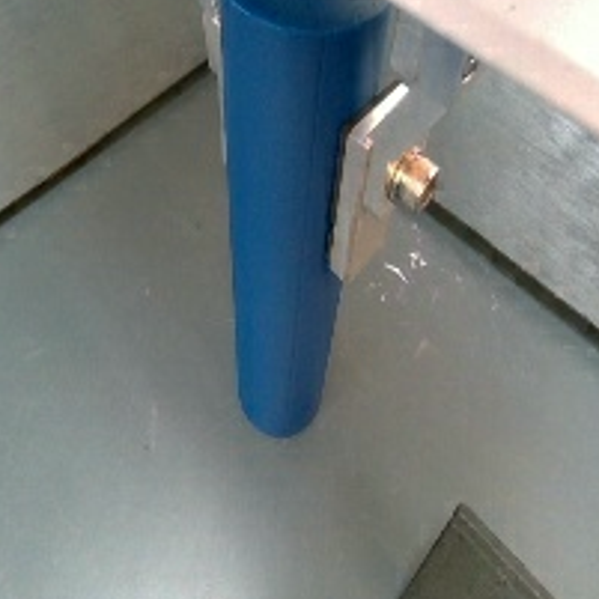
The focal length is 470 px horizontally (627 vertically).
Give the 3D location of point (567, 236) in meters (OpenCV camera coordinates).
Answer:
(0.136, -0.024, 0.245)

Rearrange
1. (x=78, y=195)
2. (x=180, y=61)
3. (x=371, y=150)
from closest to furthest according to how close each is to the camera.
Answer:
1. (x=371, y=150)
2. (x=78, y=195)
3. (x=180, y=61)

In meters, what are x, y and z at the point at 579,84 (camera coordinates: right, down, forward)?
(0.037, -0.021, 0.064)

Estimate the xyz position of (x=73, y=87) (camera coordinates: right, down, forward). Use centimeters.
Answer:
(-13.6, -9.6, 26.9)

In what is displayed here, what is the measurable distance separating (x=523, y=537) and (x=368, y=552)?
6.6cm

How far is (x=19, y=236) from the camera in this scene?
0.251 meters

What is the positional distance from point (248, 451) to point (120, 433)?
0.058m

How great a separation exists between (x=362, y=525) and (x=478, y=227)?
0.457 ft

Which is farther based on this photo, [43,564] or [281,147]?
[43,564]

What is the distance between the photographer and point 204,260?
10.00 inches

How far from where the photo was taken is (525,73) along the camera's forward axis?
6.7 cm

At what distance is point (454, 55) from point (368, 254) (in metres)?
0.058

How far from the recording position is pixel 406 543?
19.7 cm

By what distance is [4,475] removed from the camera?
19.4 centimetres

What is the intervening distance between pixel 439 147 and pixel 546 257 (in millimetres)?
72

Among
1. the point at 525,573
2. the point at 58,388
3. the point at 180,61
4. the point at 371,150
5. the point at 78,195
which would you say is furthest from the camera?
the point at 180,61

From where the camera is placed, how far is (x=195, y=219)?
267 millimetres

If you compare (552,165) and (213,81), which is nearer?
(552,165)

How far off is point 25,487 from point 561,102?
215 mm

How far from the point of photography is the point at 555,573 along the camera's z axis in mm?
197

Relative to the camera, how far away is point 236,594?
7.18 inches

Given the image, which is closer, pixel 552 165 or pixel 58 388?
pixel 58 388

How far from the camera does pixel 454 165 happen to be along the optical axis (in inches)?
10.55
